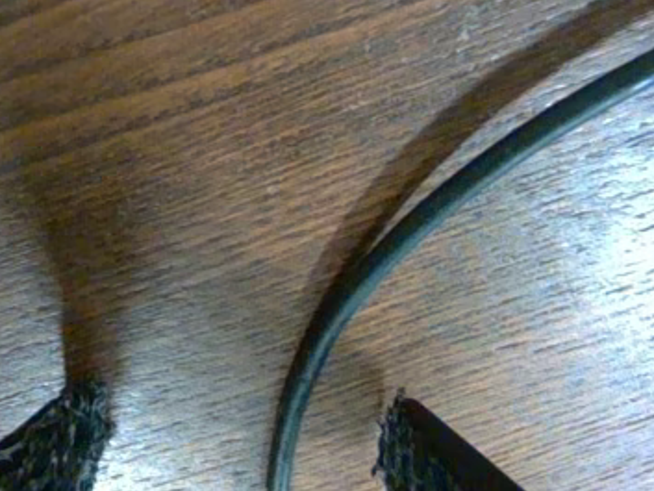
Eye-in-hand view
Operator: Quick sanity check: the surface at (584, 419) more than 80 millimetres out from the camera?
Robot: yes
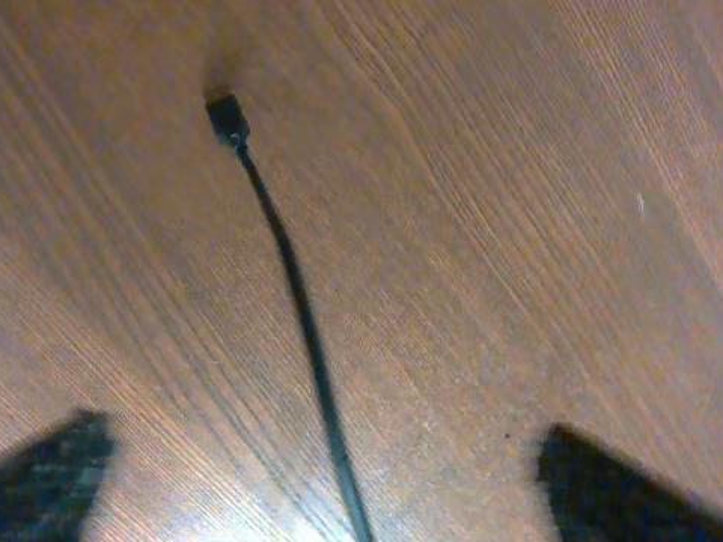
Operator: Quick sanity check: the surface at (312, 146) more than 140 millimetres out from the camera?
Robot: yes
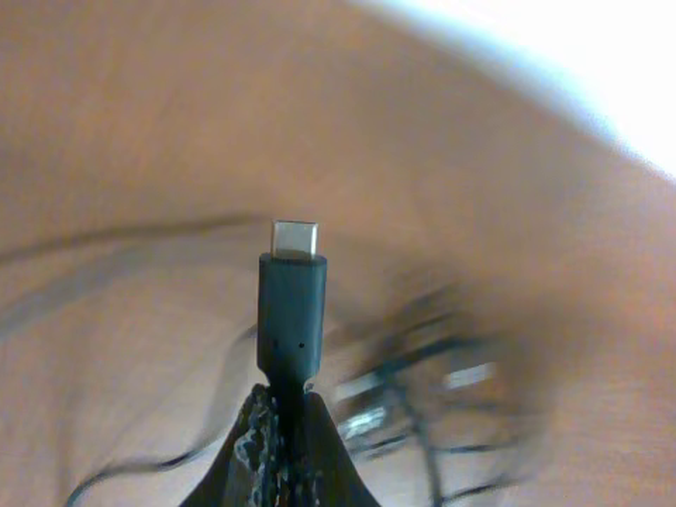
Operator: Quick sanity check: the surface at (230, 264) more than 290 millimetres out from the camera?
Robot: no
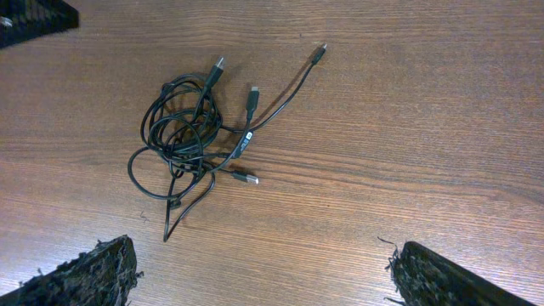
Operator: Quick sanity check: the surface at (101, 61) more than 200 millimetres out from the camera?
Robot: yes
